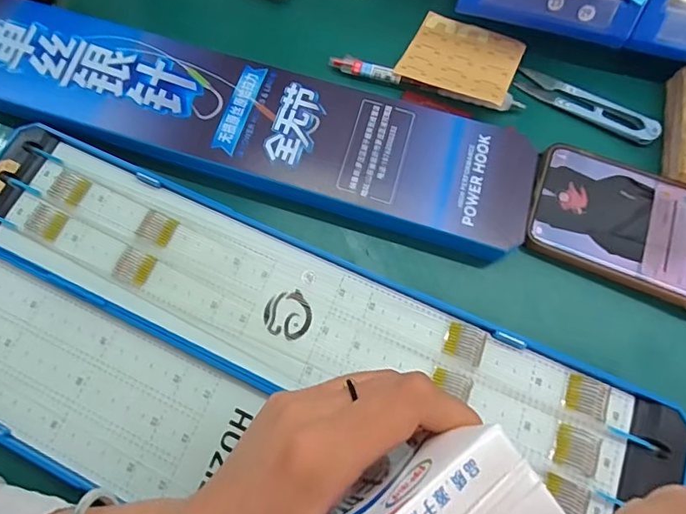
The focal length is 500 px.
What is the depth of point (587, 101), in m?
0.358
